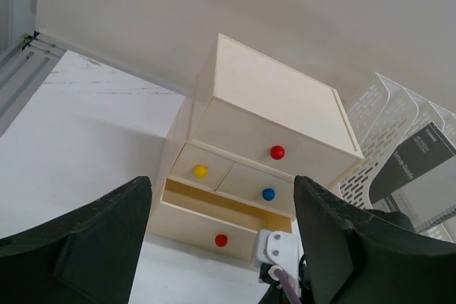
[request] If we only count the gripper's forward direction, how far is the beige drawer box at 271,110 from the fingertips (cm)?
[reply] Something like 20.9 centimeters.
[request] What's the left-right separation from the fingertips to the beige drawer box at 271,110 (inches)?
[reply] That's 2.2 inches right.
